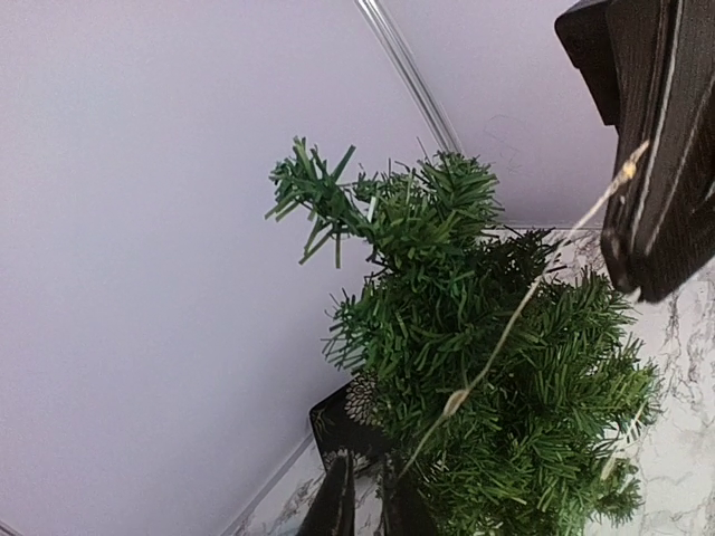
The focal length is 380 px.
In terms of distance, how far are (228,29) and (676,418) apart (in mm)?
884

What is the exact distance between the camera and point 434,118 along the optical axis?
81.6cm

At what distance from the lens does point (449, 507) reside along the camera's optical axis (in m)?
0.19

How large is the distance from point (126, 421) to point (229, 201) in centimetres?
39.3

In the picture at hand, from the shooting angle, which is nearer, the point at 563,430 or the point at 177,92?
the point at 563,430

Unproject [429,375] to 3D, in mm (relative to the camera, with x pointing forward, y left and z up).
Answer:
(153, -27, -42)

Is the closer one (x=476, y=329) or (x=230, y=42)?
(x=476, y=329)

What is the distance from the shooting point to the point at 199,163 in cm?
53.6

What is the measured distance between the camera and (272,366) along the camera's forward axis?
634mm

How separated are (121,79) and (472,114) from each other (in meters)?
0.69

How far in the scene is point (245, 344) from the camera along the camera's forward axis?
0.60 meters

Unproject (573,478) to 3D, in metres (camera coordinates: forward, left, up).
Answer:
(0.171, -0.119, -0.116)

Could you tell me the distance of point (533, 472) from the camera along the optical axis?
7.53 inches

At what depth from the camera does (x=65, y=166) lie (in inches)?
16.14

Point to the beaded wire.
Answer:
(525, 297)

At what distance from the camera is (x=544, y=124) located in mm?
660

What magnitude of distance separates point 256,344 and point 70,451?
0.37 meters

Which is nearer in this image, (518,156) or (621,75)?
(621,75)
